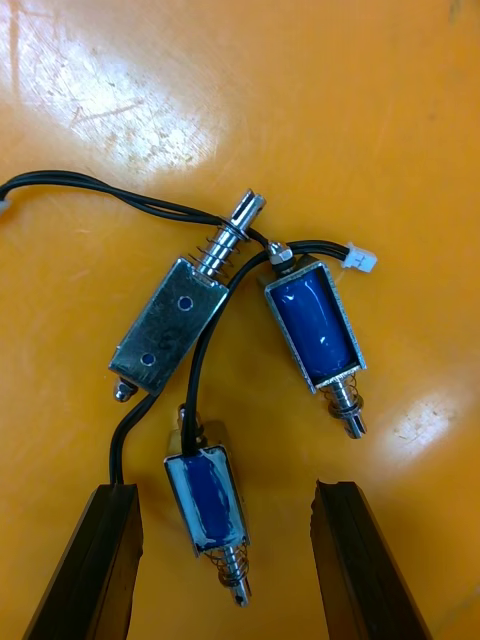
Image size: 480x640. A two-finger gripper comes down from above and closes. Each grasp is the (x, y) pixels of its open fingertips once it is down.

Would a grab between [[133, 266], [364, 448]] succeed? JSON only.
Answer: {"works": true}

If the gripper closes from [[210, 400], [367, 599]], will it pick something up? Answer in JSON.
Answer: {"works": false, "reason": "finger_hits_object"}

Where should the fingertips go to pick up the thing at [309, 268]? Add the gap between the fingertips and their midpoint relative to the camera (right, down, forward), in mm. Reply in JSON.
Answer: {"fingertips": [[99, 305], [372, 452]], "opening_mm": 86, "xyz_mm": [4, 20, 104]}

